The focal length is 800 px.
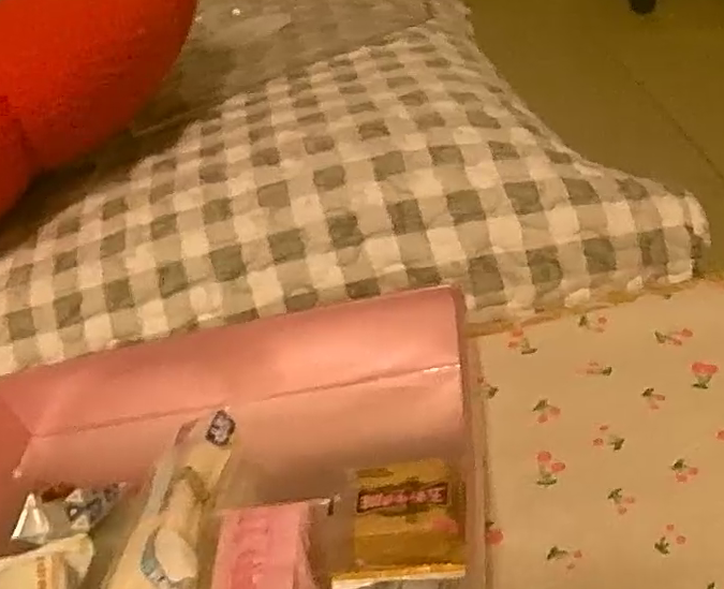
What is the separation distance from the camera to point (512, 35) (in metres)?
1.682

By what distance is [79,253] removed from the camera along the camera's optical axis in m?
0.429

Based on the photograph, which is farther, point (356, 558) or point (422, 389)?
point (422, 389)

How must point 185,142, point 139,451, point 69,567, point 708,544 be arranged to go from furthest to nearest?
point 185,142 → point 139,451 → point 69,567 → point 708,544

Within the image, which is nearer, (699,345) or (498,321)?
(699,345)

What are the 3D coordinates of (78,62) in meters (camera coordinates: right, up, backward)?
(-0.154, 0.137, -0.425)

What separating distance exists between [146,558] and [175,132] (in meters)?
0.320

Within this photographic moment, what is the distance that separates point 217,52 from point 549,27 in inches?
48.86

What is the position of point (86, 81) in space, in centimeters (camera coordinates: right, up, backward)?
(-15.1, 12.7, -42.9)

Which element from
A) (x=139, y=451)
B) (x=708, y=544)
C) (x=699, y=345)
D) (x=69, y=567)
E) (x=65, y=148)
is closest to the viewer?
(x=708, y=544)

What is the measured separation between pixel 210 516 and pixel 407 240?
0.551ft

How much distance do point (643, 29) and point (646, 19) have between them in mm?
62

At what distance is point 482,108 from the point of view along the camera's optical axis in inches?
17.84

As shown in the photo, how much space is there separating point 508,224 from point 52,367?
0.797 feet

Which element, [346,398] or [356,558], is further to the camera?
[346,398]

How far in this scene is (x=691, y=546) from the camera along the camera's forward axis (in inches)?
10.49

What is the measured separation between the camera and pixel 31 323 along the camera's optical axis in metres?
0.412

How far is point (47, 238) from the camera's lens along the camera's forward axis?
45.0 centimetres

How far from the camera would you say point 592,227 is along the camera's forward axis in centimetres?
39.1

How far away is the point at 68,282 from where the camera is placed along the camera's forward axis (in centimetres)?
41.8

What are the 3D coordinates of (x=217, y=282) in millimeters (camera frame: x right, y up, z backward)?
(-73, 6, -402)

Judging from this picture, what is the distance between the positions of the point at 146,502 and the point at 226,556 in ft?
0.207

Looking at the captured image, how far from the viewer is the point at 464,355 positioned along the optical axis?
0.324m
